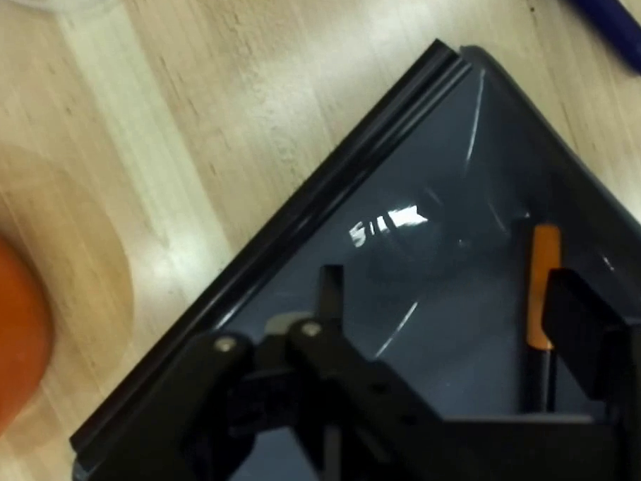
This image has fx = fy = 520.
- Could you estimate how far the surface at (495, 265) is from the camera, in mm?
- 185 mm
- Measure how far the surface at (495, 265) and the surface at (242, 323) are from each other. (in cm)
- 10 cm
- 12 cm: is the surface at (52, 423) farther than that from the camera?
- yep
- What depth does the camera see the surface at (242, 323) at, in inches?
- 8 in
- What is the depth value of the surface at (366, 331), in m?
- 0.20 m
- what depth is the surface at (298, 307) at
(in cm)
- 20 cm
